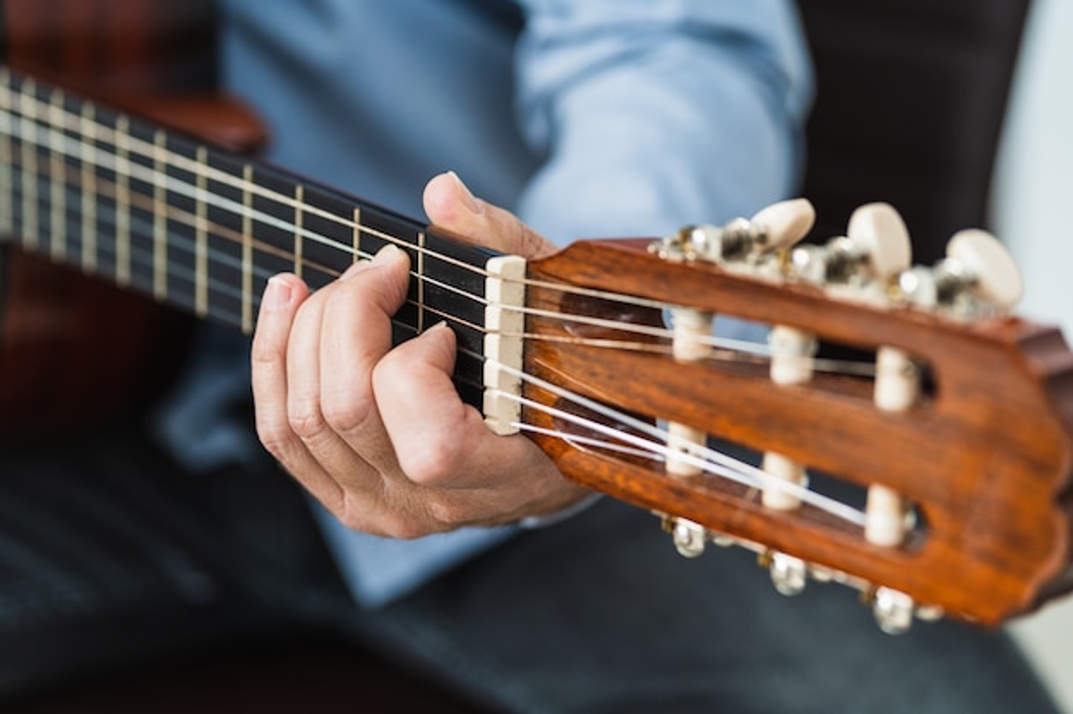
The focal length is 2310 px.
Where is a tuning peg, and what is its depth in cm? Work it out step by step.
Position in the image: (741, 235)
Edge pixels: (650, 250), (815, 218)
Apparent size = √((815 − 650)² + (250 − 218)²) = 168 px
Physical size ≈ 4.0 cm
Distance from the camera = focal length × physical size ÷ apparent size = 2310 × 4.0 ÷ 168 = 55.0 cm
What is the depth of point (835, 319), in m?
0.524
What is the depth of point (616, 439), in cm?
58.9
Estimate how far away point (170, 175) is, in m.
0.751
